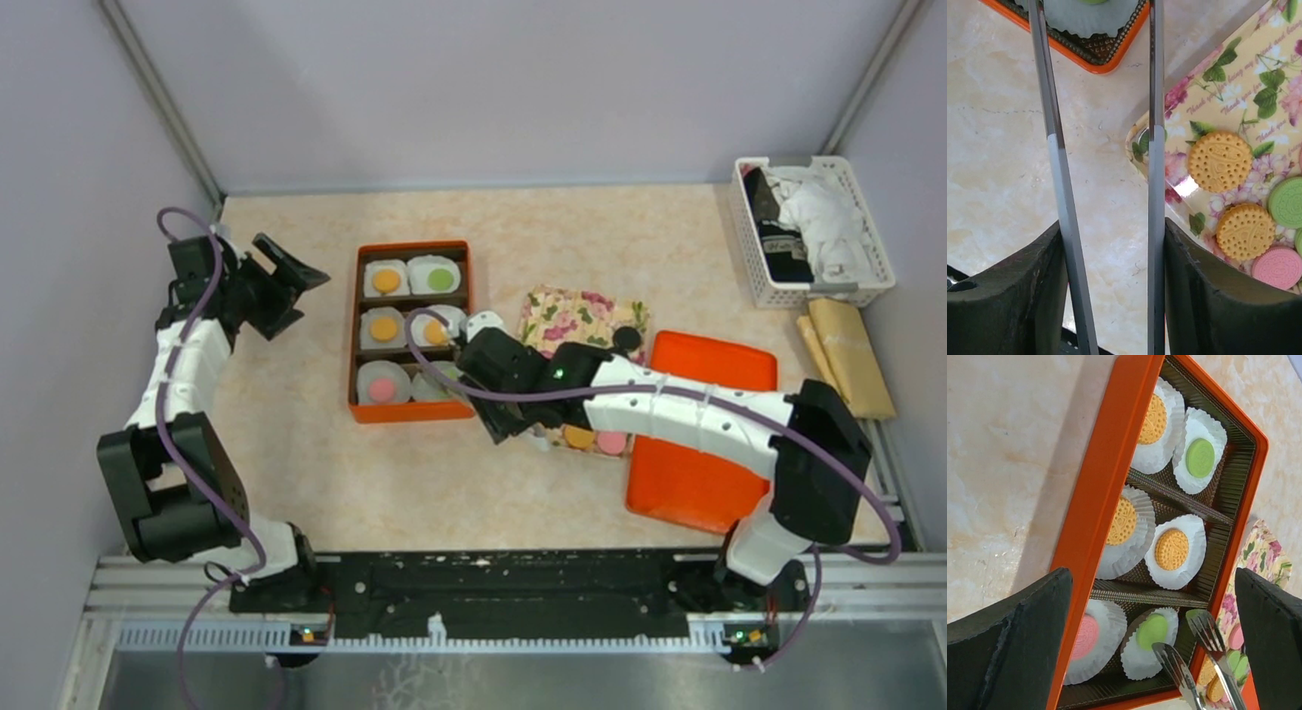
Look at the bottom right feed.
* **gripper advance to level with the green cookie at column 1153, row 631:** 7.3 centimetres
